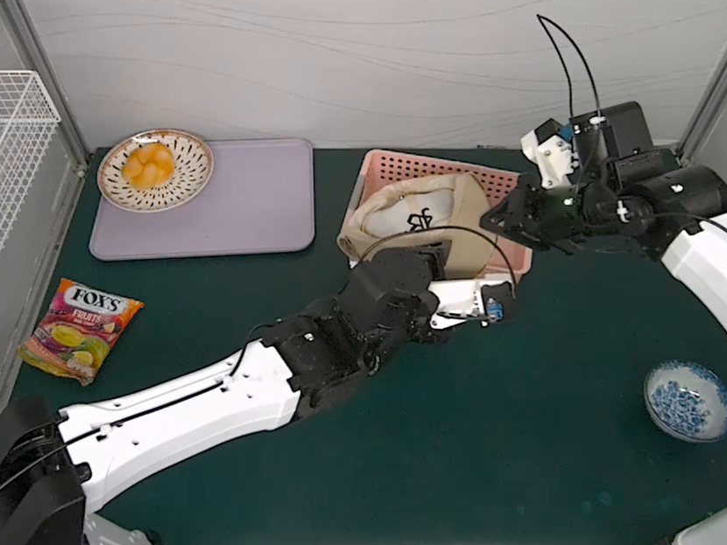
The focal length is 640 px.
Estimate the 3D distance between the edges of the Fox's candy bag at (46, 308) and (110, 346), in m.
0.128
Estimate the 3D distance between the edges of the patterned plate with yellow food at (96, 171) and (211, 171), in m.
0.203
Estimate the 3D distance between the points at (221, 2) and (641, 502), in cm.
94.7
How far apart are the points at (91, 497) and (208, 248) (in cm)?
66.5
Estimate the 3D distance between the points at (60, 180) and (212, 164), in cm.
30.7
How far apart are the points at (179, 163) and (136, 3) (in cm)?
30.9
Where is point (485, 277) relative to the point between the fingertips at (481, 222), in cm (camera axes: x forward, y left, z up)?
-12.2, 1.9, -5.4
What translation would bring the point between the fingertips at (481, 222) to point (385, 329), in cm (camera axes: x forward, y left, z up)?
-20.0, 12.4, -9.3
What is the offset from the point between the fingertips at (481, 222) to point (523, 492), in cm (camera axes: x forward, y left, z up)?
5.4, -6.5, -35.4
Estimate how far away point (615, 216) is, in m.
0.573
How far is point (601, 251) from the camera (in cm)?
66.7
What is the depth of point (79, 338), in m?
0.948
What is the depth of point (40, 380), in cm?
92.8
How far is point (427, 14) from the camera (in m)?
1.033
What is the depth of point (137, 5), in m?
1.011
